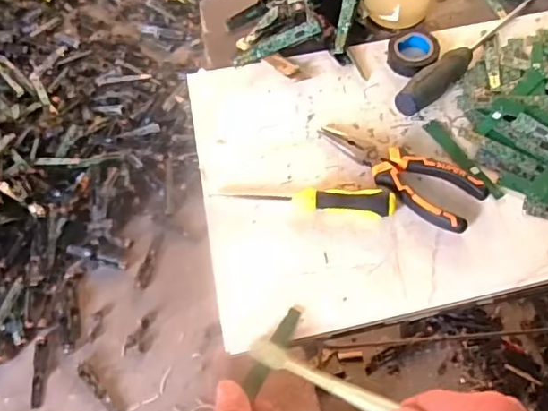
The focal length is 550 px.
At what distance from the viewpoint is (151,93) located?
1.09 meters

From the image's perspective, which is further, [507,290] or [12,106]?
[12,106]

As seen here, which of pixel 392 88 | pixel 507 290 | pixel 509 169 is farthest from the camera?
pixel 392 88

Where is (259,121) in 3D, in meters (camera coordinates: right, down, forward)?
(-0.013, -0.080, 0.522)

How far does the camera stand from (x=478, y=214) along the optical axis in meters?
0.46

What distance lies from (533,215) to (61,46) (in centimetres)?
103.0

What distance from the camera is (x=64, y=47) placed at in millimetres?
1169

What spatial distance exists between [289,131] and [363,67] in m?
0.11

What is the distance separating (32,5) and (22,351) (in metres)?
0.73

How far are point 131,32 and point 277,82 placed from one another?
2.572ft

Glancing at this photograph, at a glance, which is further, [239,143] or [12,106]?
[12,106]

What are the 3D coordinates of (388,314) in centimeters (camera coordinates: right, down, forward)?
(8.7, 8.3, 41.9)

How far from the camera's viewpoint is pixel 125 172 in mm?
994

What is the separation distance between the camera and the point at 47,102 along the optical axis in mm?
1074

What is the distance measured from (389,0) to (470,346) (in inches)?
20.58

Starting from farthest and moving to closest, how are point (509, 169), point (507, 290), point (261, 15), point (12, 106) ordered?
point (12, 106), point (261, 15), point (509, 169), point (507, 290)

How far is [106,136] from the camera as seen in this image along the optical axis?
1021 mm

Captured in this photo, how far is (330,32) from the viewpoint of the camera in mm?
559

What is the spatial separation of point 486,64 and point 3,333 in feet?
2.54

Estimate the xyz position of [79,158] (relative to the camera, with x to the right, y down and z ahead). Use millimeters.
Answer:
(-334, -83, 989)

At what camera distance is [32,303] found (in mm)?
892

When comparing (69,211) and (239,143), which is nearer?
(239,143)

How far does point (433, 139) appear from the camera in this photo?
0.49m
